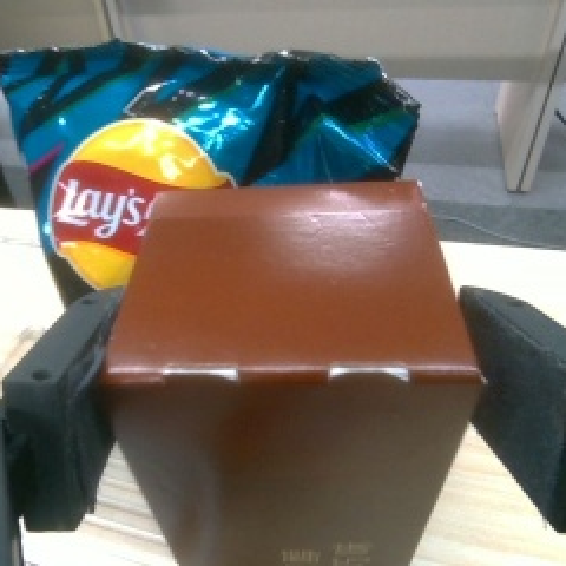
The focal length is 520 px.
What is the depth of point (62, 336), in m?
0.077
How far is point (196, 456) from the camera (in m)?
0.078
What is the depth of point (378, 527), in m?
0.090
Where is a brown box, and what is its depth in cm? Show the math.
Position in the image: (291, 380)
Endpoints: (104, 373), (477, 373)
Size in the image = 477 − 104 = 373 px
True size ≈ 5.0 cm
Distance = focal length × true size / size in the image = 520 × 5.0 / 373 = 7.0 cm
